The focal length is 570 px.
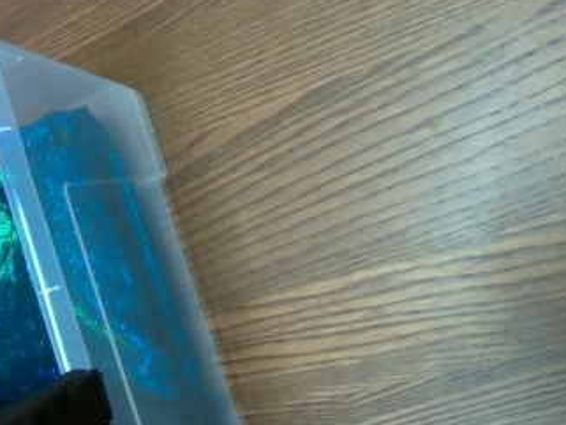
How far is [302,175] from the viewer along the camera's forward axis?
1.238 ft

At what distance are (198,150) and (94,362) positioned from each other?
165 mm

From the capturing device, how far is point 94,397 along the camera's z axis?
0.327ft

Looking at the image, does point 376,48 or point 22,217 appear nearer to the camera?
point 22,217

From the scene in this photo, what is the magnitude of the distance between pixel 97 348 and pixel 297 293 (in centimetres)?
12.9

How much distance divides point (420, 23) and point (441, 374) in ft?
0.707

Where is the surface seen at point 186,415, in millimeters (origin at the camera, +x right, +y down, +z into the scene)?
(-55, 118, 350)

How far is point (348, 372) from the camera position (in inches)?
14.61

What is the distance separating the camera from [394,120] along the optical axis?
13.69 inches

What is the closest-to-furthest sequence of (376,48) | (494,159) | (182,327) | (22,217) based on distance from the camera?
(22,217) → (494,159) → (376,48) → (182,327)

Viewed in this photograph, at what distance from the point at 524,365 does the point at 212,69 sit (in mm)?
279

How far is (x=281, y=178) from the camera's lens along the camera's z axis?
38.4cm

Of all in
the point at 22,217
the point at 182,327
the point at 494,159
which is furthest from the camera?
the point at 182,327

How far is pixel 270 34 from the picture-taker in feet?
1.252

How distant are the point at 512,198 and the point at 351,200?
0.100m

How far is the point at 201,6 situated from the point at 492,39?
20.1 centimetres

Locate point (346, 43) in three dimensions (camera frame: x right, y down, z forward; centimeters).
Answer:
(4.1, -10.8, 35.9)

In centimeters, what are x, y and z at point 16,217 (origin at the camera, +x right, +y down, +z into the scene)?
(-12.5, 0.2, 29.5)

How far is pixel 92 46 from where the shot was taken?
1.465ft

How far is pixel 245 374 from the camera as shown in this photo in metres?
0.404

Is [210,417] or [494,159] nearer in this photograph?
[494,159]

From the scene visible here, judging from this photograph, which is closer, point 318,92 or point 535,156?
point 535,156

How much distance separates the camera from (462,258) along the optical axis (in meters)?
0.334
